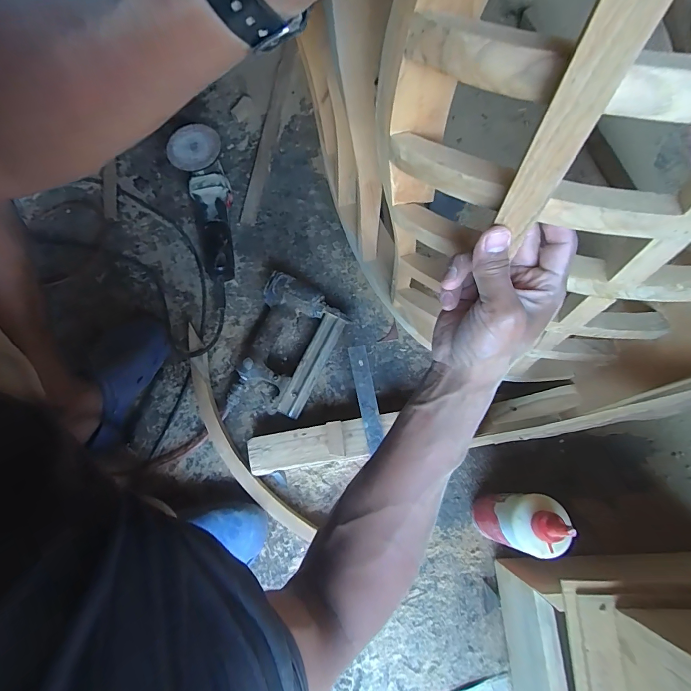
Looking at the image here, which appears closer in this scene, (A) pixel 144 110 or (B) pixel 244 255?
(A) pixel 144 110

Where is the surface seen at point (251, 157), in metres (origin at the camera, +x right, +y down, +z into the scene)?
(-0.203, -0.408, 0.817)

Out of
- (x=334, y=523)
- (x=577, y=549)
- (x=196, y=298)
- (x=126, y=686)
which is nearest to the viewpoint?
(x=126, y=686)

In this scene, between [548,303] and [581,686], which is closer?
[548,303]

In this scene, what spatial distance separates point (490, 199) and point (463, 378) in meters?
0.13

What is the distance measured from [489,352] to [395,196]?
6.44 inches

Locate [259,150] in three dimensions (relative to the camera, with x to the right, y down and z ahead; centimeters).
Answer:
(-18.7, -42.1, 81.6)

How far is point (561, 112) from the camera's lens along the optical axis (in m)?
0.18

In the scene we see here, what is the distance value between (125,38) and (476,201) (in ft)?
0.72

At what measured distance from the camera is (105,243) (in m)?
0.77

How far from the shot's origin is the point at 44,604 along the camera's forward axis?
15.7 centimetres

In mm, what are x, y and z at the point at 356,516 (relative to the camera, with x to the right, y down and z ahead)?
(9, 143, 316)

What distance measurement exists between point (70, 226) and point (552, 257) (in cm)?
91.4

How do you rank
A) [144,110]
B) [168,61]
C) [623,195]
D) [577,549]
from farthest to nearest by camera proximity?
[577,549] > [623,195] > [144,110] > [168,61]

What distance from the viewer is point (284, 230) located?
2.500ft

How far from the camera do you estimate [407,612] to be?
0.56 meters

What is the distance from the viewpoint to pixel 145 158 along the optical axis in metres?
0.82

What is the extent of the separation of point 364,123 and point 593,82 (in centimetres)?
22.5

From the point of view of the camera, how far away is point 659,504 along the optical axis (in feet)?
1.93

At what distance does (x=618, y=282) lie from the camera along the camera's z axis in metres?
0.30

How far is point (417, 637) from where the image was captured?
54.5cm

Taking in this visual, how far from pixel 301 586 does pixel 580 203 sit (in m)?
0.34

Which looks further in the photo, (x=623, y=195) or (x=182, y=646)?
(x=623, y=195)
